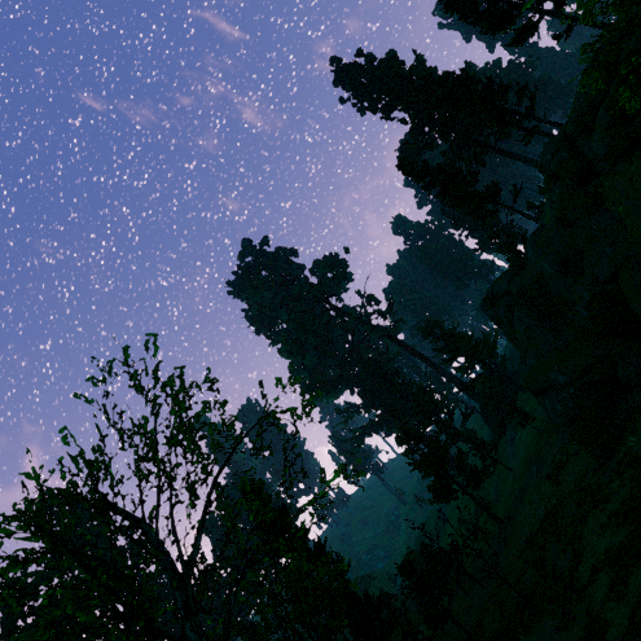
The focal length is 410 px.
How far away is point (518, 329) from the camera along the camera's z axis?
35.1 meters

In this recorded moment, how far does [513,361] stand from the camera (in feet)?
230

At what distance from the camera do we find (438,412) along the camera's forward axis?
64982mm

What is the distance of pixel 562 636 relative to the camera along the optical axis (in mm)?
17040

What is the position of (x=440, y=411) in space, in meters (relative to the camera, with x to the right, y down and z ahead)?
(18.69, 13.69, 65.09)

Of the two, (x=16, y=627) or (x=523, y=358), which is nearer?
(x=523, y=358)

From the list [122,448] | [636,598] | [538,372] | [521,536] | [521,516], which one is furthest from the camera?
[521,516]

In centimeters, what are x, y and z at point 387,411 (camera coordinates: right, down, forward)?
(1167, 1522, 7239)

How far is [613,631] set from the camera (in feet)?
38.8

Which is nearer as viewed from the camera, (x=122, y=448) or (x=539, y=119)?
(x=122, y=448)

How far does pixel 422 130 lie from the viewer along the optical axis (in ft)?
192

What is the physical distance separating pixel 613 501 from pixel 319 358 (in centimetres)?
5973

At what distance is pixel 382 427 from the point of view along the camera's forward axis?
7349 centimetres

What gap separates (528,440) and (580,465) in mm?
16170

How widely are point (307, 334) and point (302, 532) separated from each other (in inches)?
2070

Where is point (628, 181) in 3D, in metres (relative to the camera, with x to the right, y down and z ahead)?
(18.87, -8.54, 24.74)

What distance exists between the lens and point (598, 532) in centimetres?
1713

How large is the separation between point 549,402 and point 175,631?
88566 mm

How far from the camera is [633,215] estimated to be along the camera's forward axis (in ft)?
82.3

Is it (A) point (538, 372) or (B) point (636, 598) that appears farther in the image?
(A) point (538, 372)

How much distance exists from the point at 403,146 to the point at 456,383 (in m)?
38.9

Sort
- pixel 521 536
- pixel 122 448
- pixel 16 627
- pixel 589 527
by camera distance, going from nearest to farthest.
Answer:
pixel 122 448
pixel 589 527
pixel 521 536
pixel 16 627

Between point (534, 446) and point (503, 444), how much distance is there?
27231 mm
